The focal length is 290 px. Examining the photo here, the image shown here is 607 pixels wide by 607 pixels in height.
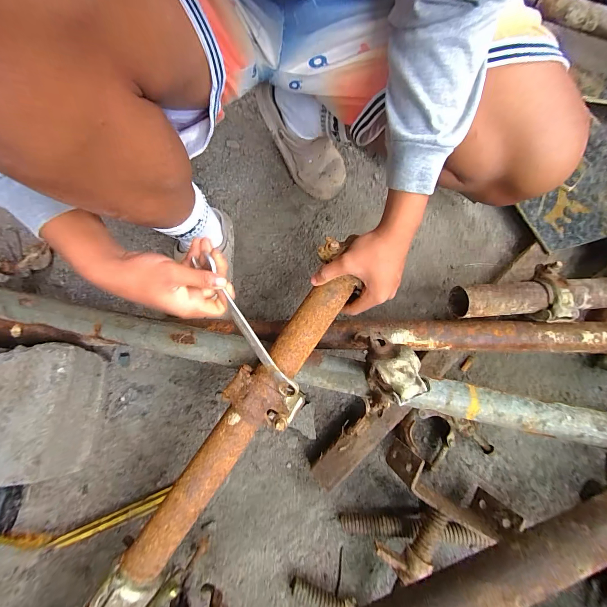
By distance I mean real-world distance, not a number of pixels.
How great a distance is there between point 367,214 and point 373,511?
0.56m

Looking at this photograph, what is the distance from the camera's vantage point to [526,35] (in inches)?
11.88

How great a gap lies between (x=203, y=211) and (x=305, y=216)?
25.0 cm

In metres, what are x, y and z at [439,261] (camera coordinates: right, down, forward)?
(0.287, -0.088, 0.607)

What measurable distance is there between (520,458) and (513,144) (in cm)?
50.3

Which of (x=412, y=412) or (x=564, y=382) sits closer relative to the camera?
(x=412, y=412)

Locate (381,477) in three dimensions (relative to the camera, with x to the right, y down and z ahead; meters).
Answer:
(0.131, 0.293, 0.484)

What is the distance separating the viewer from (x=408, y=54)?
27.8 centimetres

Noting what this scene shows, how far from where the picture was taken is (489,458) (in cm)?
49.7

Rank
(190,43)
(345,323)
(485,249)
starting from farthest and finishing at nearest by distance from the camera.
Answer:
(485,249)
(345,323)
(190,43)

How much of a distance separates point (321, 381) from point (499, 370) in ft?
1.22

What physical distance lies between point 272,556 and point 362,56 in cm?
71.0

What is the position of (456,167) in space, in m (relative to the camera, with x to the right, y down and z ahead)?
(0.201, -0.179, 0.377)

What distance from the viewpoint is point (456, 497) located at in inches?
19.03

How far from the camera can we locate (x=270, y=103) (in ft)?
1.84

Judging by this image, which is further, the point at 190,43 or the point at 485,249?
the point at 485,249

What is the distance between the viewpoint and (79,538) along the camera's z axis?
43.8cm

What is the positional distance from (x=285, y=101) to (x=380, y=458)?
2.164 ft

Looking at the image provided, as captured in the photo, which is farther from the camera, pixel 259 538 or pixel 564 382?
pixel 564 382

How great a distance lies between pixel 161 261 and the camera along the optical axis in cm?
30.4

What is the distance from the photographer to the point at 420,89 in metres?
0.28

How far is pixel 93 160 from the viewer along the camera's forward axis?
0.19 metres

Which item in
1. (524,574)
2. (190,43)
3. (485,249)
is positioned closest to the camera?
(190,43)
